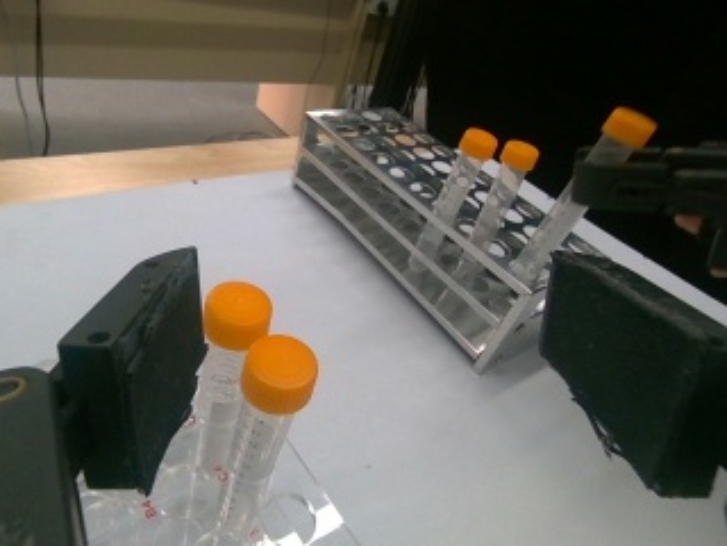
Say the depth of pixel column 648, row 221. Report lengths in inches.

44.6 in

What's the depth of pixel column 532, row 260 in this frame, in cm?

30.4 cm

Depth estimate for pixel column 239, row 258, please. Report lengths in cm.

35.8 cm

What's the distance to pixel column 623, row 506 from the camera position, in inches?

11.3 in

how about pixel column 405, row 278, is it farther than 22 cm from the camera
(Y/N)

Y

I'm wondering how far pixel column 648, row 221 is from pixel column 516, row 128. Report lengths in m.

0.409 m

